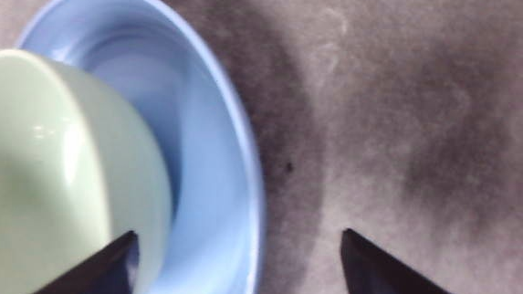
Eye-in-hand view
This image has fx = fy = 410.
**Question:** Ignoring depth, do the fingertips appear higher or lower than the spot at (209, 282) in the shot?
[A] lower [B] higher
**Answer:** B

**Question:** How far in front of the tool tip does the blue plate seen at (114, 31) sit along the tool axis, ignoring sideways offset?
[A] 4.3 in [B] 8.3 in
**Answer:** A

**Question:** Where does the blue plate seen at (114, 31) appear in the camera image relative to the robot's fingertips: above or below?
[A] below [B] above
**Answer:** B

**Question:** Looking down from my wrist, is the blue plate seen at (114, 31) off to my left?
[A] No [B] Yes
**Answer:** B

